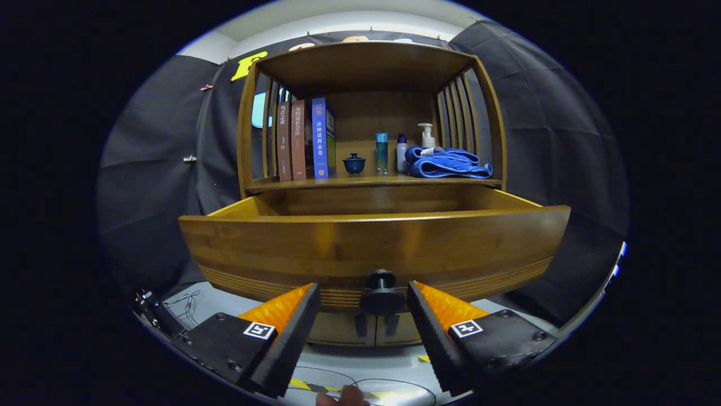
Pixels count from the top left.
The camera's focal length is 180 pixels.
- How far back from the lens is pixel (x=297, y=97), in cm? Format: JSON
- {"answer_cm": 55.0}
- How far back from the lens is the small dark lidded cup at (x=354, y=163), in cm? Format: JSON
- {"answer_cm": 53.6}
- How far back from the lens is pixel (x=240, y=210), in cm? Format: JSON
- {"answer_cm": 26.4}
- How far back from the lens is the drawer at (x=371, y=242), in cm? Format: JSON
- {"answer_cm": 15.5}
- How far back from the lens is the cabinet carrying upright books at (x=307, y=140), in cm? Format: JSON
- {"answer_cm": 48.5}
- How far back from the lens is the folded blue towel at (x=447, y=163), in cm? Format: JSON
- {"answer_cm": 34.4}
